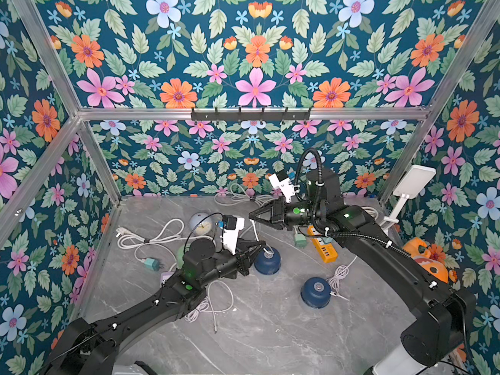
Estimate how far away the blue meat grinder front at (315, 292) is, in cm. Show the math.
Edges: (315, 276), (315, 308)
Real size: about 9.5 cm
Size in pixels = 308 - 276 = 32 px
Focal length: about 280 px
Distance = focal length * real size / size in pixels = 280 * 9.5 / 32 = 83.1 cm
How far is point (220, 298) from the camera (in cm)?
93.5
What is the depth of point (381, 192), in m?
1.233
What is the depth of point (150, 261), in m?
0.984
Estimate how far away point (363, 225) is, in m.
0.551
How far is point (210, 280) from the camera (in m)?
0.662
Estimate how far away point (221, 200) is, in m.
1.217
